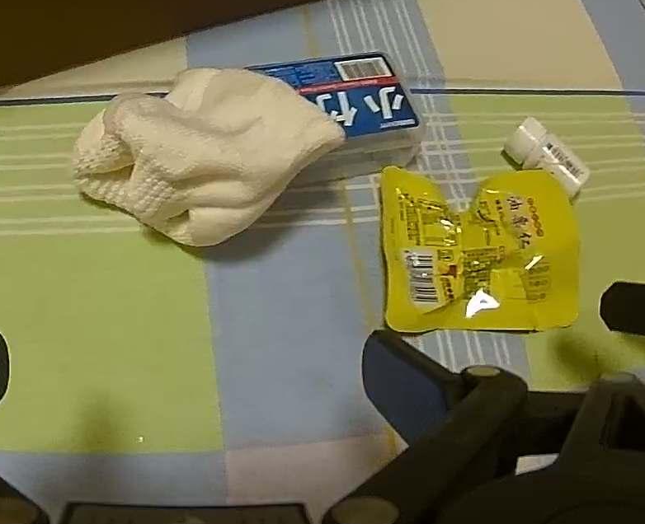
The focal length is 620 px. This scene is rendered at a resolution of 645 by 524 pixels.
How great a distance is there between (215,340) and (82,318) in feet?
0.186

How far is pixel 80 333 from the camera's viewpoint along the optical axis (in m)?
0.241

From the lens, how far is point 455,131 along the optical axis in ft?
1.075

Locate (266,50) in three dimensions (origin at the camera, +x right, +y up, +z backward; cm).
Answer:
(-2.8, 11.4, -31.7)

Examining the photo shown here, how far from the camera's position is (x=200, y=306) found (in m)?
0.258

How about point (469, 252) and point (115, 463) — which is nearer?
point (115, 463)

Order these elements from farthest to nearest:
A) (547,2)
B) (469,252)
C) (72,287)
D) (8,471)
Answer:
(547,2) > (469,252) > (72,287) > (8,471)

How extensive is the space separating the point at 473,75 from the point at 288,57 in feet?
0.370

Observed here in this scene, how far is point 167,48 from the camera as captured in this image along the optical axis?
0.994 ft

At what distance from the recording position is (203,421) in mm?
240

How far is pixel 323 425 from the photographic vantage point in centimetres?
25.1

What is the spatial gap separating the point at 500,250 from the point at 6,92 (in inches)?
10.05

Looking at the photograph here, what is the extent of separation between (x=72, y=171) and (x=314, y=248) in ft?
0.388

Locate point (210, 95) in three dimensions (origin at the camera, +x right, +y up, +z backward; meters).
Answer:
(-0.047, 0.071, -0.253)

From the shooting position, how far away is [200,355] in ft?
0.820

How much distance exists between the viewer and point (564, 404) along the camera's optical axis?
3.84 inches

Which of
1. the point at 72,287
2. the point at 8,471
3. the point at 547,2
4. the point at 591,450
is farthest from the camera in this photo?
the point at 547,2

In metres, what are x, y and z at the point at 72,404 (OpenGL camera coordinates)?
(-0.098, -0.059, -0.229)

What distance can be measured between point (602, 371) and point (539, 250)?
0.243 feet

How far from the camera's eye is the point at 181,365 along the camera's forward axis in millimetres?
246

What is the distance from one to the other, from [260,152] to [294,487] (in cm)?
13.4

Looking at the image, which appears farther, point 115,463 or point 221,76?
point 221,76

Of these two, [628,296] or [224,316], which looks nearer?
[628,296]
